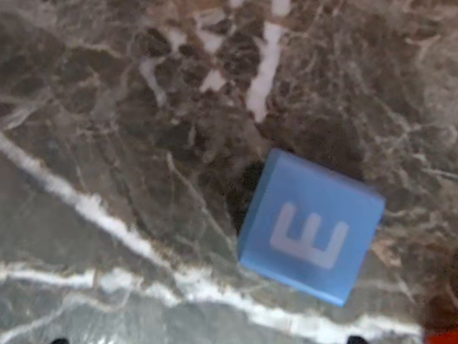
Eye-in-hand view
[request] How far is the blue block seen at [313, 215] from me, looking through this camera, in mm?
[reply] 108 mm
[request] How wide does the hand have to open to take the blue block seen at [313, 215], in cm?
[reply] 3.2 cm
